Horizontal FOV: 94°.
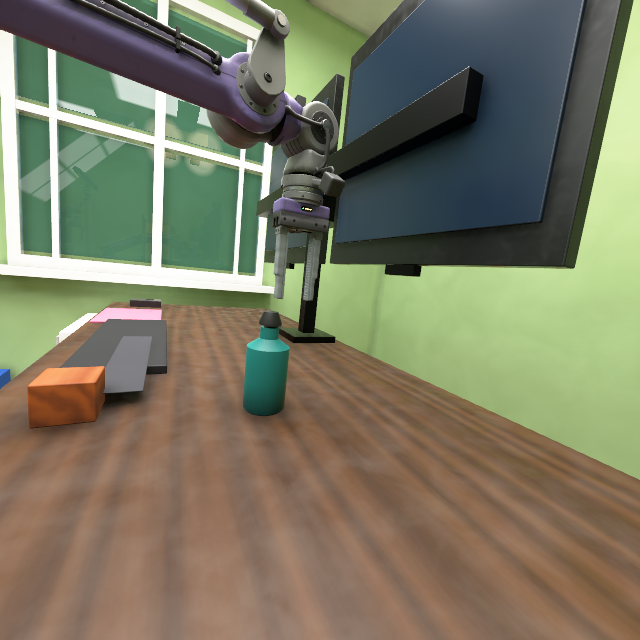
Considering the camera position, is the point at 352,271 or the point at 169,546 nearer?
the point at 169,546

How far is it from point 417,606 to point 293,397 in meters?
0.319

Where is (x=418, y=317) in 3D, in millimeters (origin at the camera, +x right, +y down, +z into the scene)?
(721, -18, 2192)

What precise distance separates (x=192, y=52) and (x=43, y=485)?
0.432 meters

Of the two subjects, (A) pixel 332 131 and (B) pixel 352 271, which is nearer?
(A) pixel 332 131

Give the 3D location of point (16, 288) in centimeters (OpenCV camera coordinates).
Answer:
(-157.4, -16.3, 155.2)

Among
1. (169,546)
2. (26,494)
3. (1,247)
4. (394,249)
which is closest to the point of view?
(169,546)

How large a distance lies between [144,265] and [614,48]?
79.06 inches

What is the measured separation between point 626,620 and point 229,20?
257.7 cm

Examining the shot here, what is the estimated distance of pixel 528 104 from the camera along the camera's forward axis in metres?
0.361

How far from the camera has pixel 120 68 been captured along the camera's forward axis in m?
0.292

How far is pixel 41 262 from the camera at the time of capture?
5.081 ft

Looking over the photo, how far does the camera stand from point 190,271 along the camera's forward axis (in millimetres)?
1873

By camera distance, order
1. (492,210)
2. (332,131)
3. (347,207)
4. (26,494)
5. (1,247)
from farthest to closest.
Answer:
(1,247)
(347,207)
(332,131)
(492,210)
(26,494)

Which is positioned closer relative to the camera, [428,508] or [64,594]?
[64,594]

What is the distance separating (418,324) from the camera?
7.185 feet

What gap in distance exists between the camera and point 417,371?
2186mm

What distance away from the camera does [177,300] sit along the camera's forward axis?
74.97 inches

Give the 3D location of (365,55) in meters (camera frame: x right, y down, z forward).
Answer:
(0.103, -0.600, 0.679)

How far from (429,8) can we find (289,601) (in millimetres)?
793

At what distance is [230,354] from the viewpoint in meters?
0.687

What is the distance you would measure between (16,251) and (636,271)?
279.4 centimetres

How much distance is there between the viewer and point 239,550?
211 millimetres
